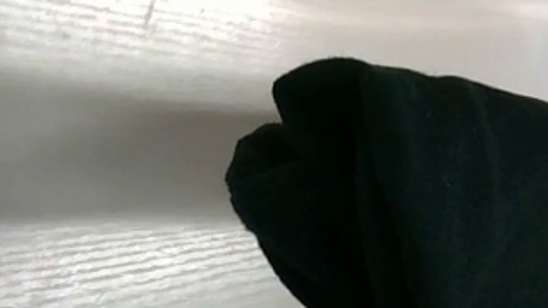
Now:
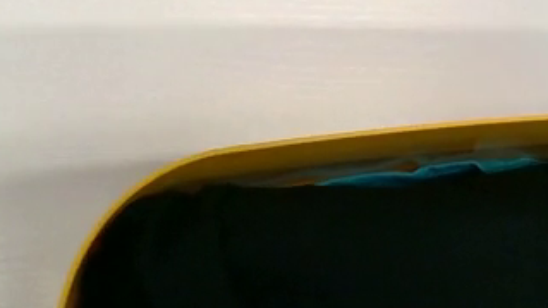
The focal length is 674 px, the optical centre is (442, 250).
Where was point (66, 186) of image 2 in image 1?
out of view
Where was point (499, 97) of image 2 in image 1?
out of view
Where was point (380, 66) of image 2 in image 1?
out of view
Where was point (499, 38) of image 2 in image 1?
out of view
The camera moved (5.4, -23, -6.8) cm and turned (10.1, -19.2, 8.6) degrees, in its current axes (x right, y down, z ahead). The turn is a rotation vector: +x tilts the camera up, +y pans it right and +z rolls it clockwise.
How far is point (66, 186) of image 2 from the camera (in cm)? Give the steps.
Match in image 1: out of view, so can't triangulate
Depth by eye ≈ 26.4 cm
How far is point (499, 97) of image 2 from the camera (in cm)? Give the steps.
Match in image 1: out of view, so can't triangulate
Depth by eye ≈ 37.7 cm
